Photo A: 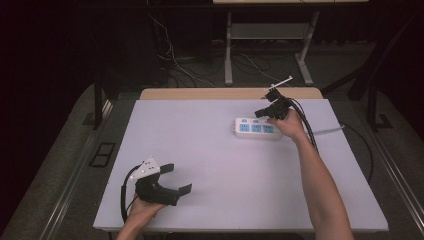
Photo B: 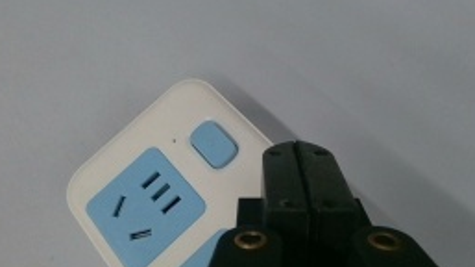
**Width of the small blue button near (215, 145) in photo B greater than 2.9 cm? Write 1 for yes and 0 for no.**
0

